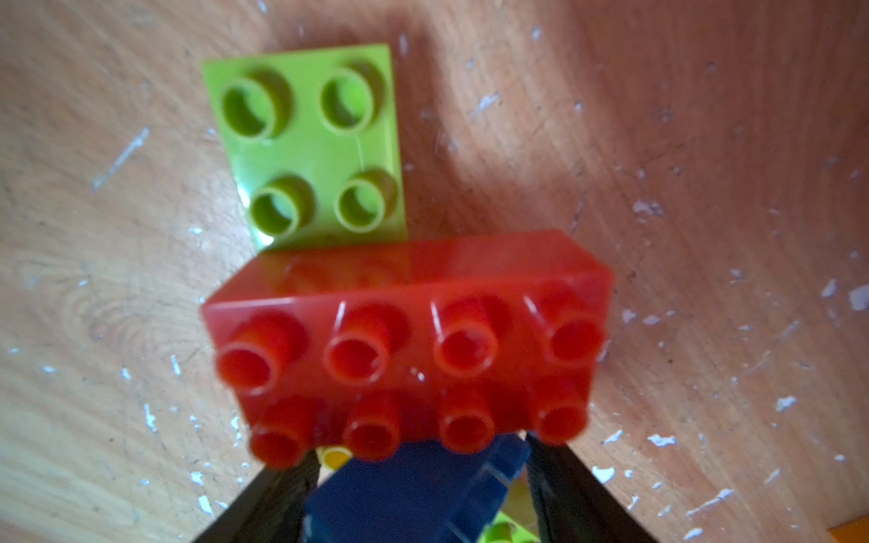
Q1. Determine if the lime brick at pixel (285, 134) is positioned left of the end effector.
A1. yes

